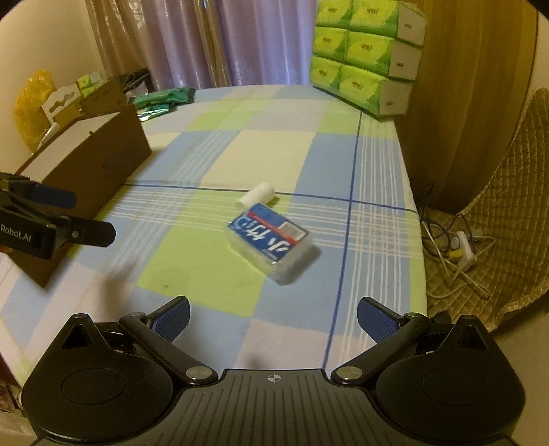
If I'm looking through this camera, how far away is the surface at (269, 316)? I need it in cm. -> 23.2 cm
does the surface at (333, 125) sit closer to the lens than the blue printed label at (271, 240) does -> No
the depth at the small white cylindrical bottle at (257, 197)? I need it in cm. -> 31.0 cm
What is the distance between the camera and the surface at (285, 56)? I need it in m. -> 1.260 m
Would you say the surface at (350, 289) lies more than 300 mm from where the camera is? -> No
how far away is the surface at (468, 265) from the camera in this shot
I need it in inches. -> 21.0 in
